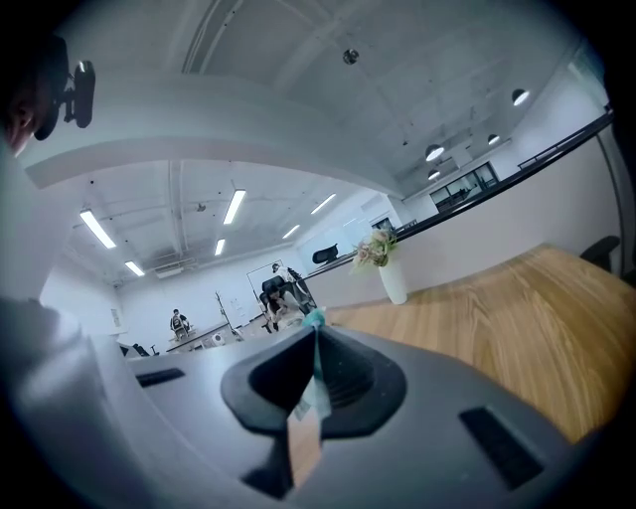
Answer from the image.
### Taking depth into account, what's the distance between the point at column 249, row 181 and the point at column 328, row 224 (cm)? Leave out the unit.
300

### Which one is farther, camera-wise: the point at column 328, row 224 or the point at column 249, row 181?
point at column 328, row 224

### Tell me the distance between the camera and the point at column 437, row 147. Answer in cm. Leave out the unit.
256

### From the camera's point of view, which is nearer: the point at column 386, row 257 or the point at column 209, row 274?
point at column 386, row 257

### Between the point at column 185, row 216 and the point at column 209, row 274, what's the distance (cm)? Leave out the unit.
218

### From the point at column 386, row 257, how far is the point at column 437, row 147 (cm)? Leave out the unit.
415

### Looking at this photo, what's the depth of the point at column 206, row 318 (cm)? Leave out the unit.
376

